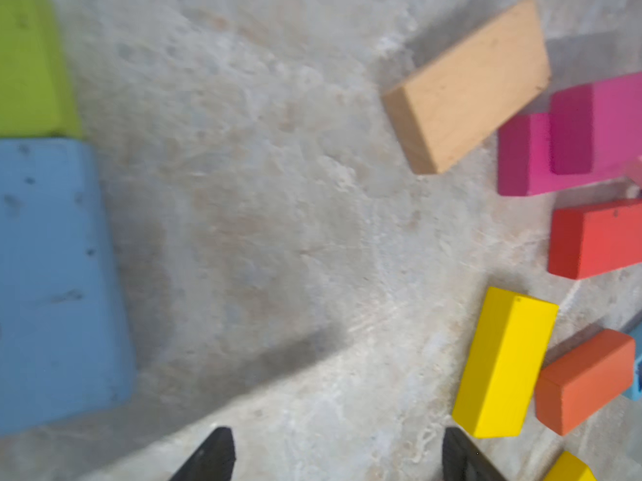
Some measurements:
Where is the light blue block located at (1, 200) left-right relative to the gripper fingers, and how far?
Left: 70 mm.
Where is the orange block located at (587, 378) left-right relative to the gripper fingers, and how far?
Right: 127 mm.
Where is the yellow block located at (516, 319) left-right relative to the gripper fingers, and how far?
Right: 74 mm.
